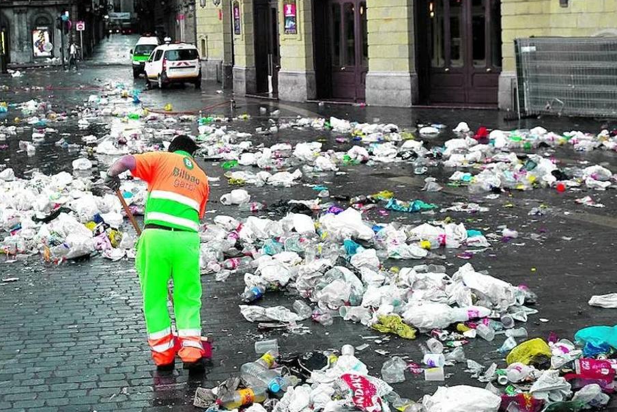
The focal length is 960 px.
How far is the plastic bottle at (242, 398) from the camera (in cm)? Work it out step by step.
Endpoints: (218, 405), (264, 391)
Actual span ≈ 31.3 cm
Span in pixels = sqrt((264 - 218)^2 + (405 - 391)^2) = 48 px
Depth = focal length * actual span / span in pixels = 960 * 31.3 / 48 = 626.0 cm
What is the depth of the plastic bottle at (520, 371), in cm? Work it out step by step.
Endpoints: (506, 375), (536, 370)
Actual span ≈ 20.7 cm
Span in pixels = sqrt((536 - 506)^2 + (375 - 370)^2) = 30 px
Depth = focal length * actual span / span in pixels = 960 * 20.7 / 30 = 662.4 cm
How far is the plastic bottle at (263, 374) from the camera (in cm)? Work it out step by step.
Endpoints: (258, 358), (276, 394)
Actual span ≈ 27.3 cm
Span in pixels = sqrt((276 - 258)^2 + (394 - 358)^2) = 40 px
Depth = focal length * actual span / span in pixels = 960 * 27.3 / 40 = 655.2 cm
